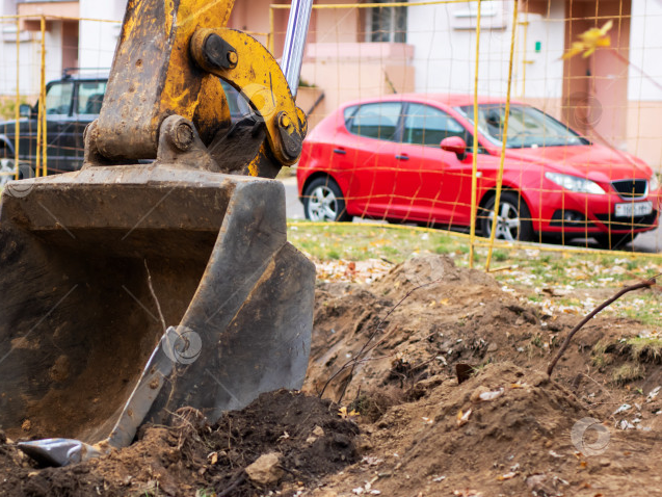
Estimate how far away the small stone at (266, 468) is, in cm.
673.0
